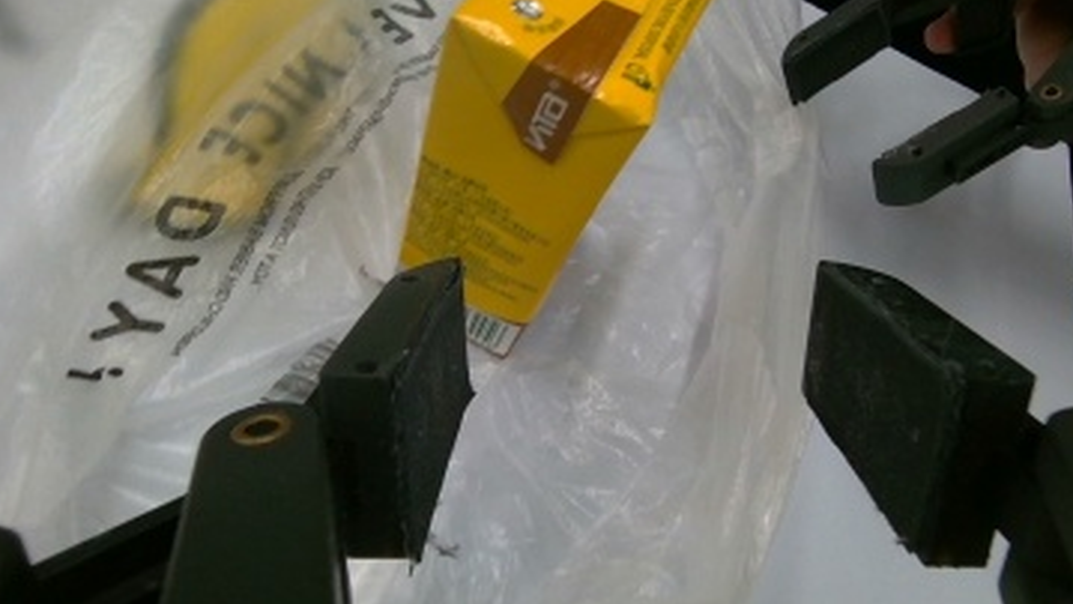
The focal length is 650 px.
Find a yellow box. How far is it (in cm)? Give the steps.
Location: (572, 28)
Edges: (442, 59), (619, 165)
Span in the image = sqrt((619 - 442)^2 + (165 - 59)^2) = 206 px
Physical span: about 3.9 cm
Distance from the camera = focal length * physical span / span in the image = 650 * 3.9 / 206 = 12.3 cm
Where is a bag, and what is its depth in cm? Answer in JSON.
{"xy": [144, 309], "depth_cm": 16.5}
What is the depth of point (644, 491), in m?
0.196
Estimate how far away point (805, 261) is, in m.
0.260
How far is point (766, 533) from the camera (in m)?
0.203
